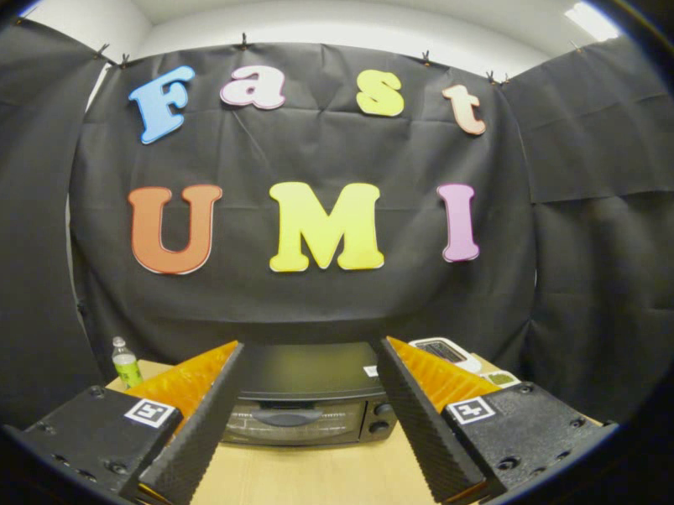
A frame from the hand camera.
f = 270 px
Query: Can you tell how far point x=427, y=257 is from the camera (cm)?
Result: 84.4 centimeters
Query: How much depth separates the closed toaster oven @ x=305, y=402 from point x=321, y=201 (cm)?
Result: 46.9 centimeters
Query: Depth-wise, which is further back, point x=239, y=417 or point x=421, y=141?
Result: point x=421, y=141
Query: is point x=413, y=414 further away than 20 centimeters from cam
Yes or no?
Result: no
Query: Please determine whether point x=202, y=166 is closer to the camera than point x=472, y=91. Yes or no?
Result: yes
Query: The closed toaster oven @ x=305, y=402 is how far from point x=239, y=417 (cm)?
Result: 11.5 centimeters
